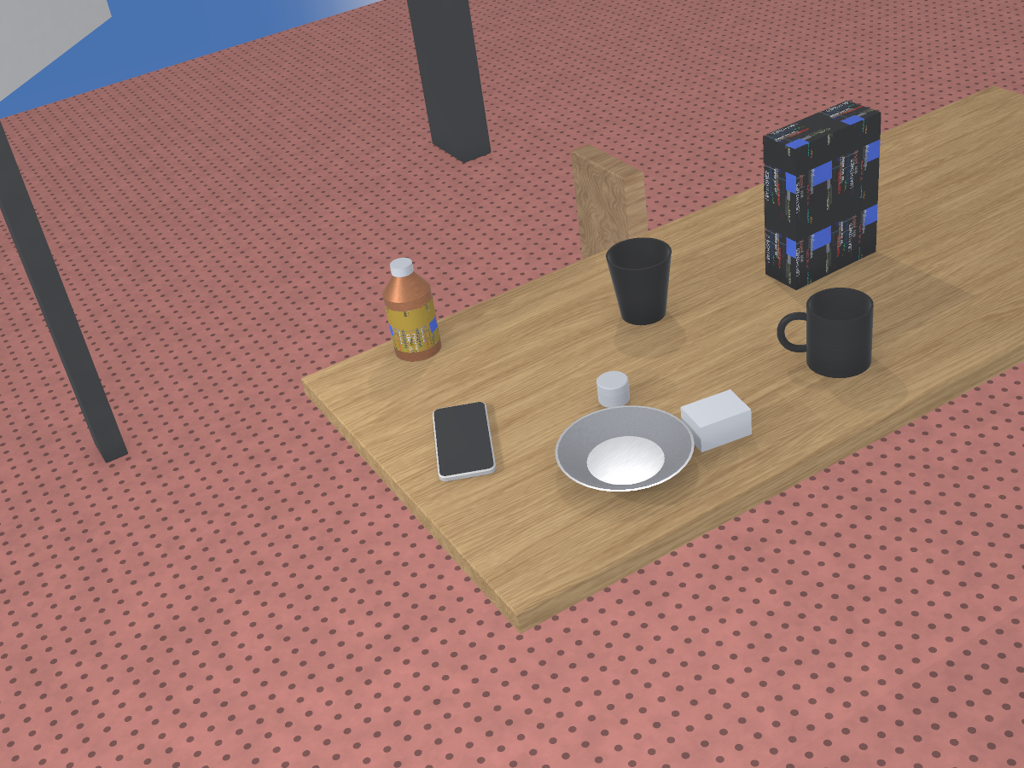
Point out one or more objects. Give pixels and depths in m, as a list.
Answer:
- phone [463,441]: 1.556 m
- cup [643,284]: 1.687 m

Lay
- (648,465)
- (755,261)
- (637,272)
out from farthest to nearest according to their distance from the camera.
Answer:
(755,261) > (637,272) > (648,465)

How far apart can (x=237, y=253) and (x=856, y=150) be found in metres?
2.802

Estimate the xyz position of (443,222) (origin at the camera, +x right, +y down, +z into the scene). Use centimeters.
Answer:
(-22.6, -53.2, 413.4)

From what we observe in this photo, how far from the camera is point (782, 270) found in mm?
1764

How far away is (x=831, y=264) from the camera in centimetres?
177.3

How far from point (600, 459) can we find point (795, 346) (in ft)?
1.015

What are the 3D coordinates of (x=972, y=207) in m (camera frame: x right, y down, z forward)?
(0.690, -0.264, 1.883)

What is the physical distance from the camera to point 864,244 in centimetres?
179.4

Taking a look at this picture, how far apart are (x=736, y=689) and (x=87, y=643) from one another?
1.382m

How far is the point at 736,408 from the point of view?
1.491 m

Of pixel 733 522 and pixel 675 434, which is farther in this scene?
pixel 733 522

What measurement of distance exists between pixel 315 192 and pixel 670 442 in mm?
3176

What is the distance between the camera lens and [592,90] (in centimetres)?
489.0

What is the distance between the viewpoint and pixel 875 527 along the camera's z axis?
268.9 cm

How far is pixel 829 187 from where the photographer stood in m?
1.702

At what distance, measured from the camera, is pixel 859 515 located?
2725 millimetres

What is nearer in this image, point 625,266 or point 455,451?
point 455,451
